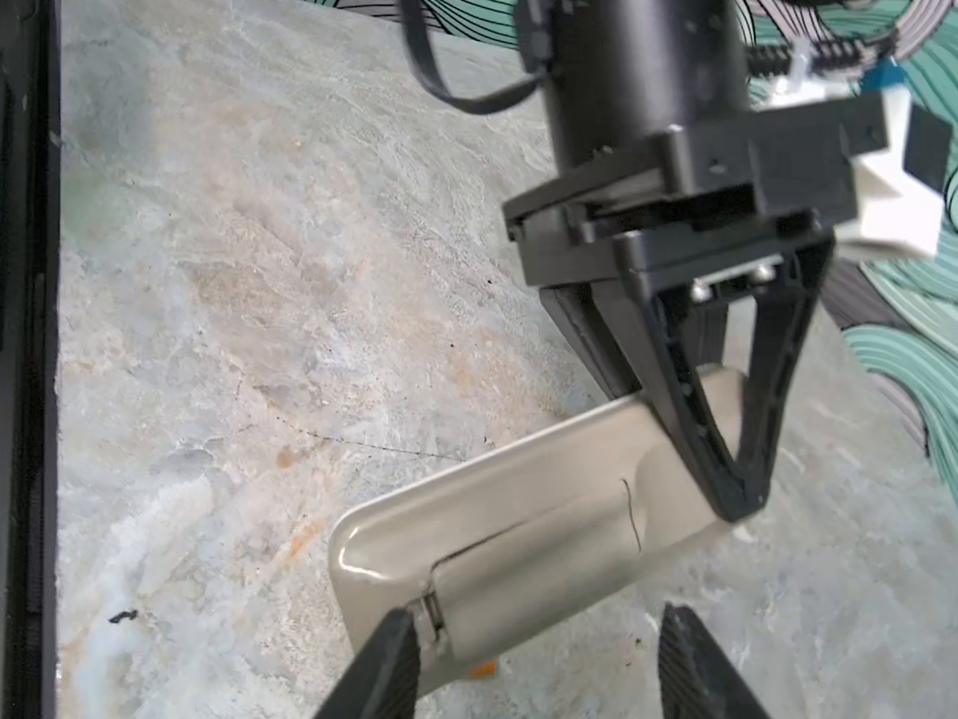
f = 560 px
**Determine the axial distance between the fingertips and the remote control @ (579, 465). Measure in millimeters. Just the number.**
55

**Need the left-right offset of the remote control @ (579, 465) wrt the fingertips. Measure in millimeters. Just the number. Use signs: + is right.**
14

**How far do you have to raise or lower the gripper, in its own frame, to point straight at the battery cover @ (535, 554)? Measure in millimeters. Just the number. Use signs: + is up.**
-26

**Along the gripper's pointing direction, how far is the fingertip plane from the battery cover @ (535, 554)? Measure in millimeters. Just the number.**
40

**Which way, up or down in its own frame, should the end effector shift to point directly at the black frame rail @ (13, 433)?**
down

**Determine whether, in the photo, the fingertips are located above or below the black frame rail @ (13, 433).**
below

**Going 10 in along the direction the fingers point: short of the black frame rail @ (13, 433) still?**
no

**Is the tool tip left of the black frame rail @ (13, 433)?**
no

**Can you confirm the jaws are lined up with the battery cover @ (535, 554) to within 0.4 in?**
no

